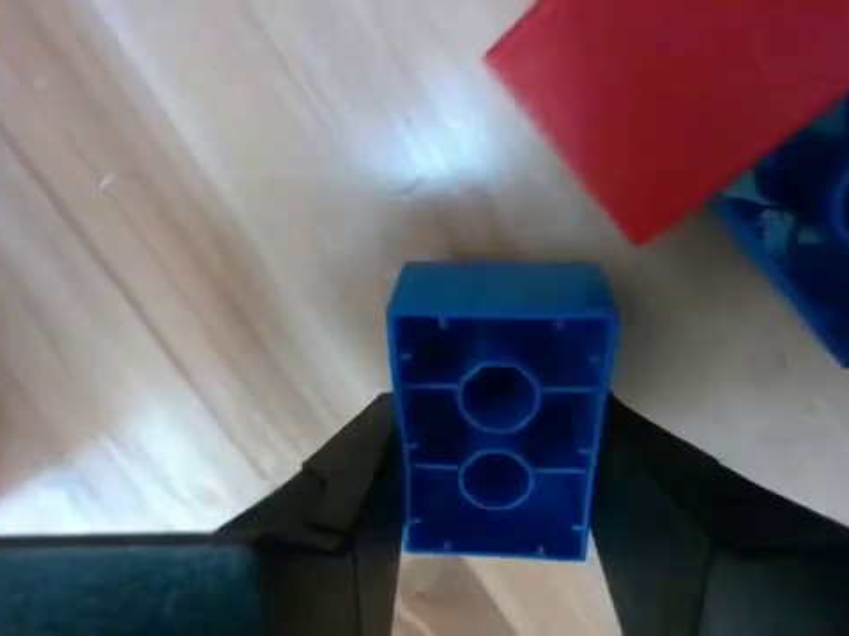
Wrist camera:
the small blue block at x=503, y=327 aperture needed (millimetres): 31
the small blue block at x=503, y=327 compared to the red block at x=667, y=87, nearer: red block
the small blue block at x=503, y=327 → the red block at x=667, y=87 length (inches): 1.5
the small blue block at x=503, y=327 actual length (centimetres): 4.9
